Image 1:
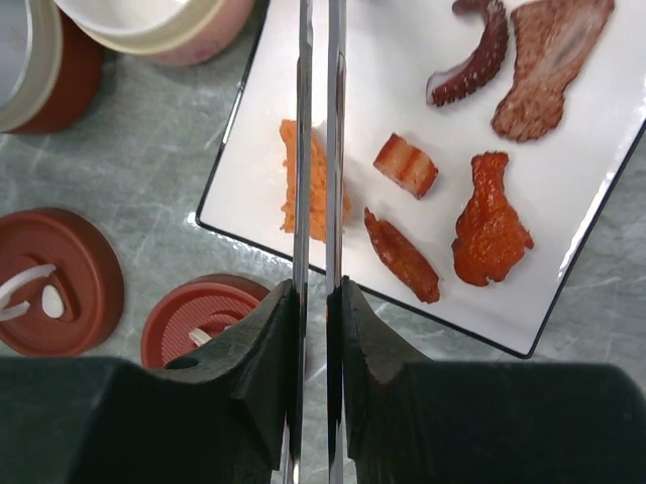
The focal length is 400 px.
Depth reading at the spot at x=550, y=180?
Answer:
~21.8 cm.
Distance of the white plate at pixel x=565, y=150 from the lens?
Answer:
~21.5 cm.
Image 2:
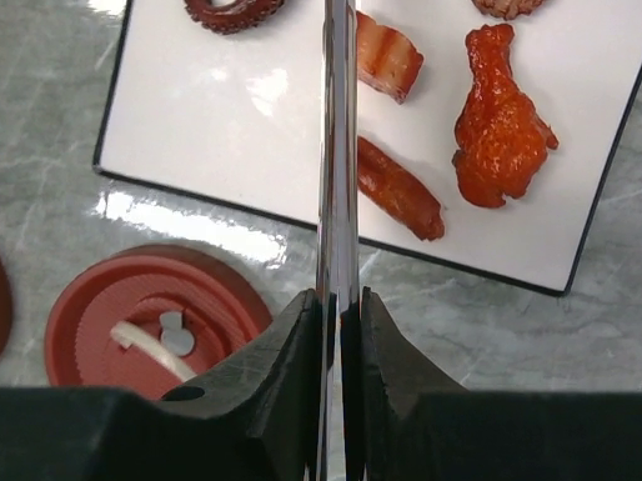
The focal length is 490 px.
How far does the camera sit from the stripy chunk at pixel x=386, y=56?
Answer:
~19.2 cm.
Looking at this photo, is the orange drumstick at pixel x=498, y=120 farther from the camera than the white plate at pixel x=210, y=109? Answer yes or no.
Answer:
No.
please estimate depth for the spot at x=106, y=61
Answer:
~23.6 cm.
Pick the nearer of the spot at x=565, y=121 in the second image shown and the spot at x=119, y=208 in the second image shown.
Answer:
The spot at x=565, y=121 in the second image shown.
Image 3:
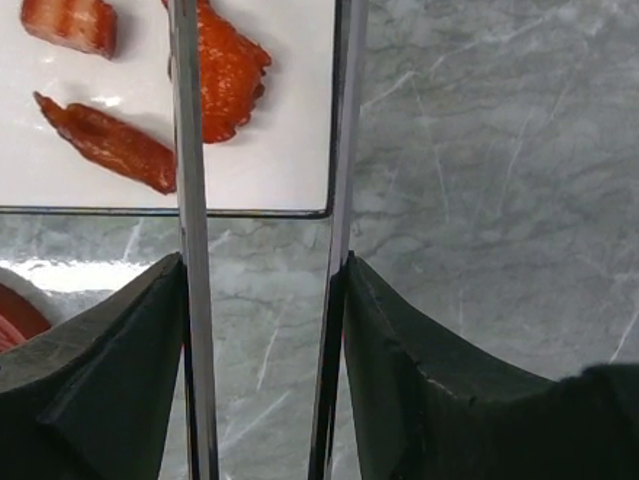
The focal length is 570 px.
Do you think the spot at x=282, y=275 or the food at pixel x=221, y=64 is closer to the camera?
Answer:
The food at pixel x=221, y=64.
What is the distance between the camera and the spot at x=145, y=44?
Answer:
~22.4 cm.
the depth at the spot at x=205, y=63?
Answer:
~20.3 cm.
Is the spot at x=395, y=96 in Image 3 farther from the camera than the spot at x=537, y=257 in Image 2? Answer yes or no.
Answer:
Yes.
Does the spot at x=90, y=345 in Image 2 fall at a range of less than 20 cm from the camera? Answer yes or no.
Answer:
No.
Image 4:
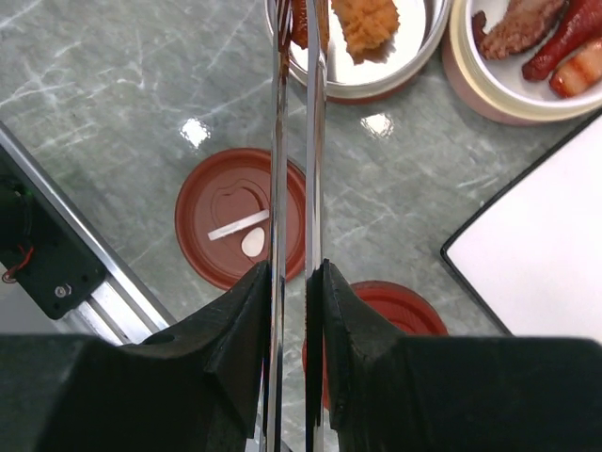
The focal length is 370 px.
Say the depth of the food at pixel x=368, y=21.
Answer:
~23.2 cm.
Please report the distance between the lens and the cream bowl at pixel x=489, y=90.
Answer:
~22.2 cm.
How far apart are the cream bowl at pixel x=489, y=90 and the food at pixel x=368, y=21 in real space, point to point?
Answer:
~8.7 cm.
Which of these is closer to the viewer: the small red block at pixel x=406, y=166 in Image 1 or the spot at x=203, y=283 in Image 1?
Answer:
The small red block at pixel x=406, y=166 in Image 1.
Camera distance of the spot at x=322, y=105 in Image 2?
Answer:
~21.4 cm.
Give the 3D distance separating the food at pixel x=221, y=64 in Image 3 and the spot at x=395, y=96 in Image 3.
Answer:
~8.2 cm.
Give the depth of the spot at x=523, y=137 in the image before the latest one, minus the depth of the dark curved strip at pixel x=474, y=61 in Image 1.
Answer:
5.1 cm.
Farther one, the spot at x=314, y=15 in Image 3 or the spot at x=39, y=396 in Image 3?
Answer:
The spot at x=314, y=15 in Image 3.
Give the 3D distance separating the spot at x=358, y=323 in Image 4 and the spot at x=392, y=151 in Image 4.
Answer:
~21.7 cm.
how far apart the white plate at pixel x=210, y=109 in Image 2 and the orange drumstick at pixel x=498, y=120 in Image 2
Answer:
~12.1 cm.
